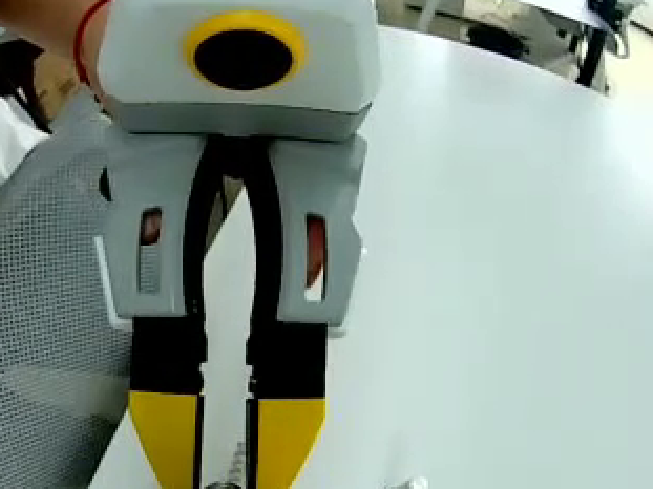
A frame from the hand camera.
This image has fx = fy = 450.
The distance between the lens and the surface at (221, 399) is 28.8 centimeters.
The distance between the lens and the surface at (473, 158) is 46.8 centimeters.
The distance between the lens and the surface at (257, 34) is 8.3 centimeters.
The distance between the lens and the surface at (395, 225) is 39.9 centimeters.
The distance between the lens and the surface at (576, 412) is 30.3 centimeters.
